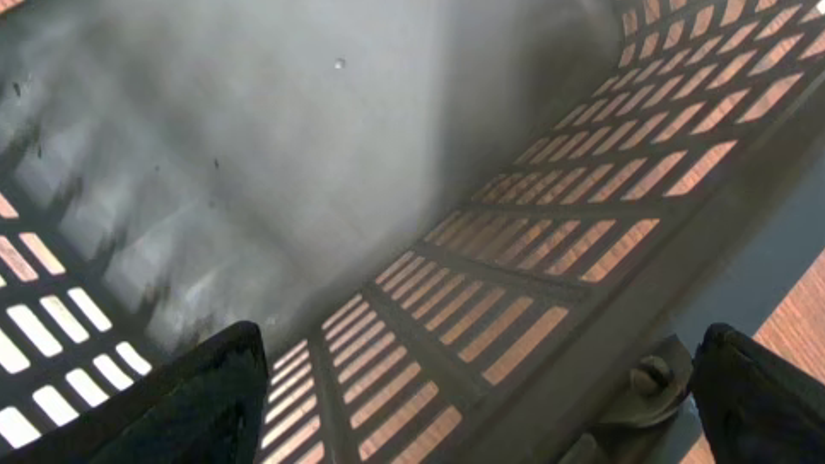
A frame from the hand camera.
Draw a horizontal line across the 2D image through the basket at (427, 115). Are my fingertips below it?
yes

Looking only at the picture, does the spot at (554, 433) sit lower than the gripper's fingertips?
yes

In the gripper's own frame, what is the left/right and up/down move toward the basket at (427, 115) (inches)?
left 1.2 and down 2.4

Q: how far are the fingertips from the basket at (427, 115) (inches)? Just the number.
10.8

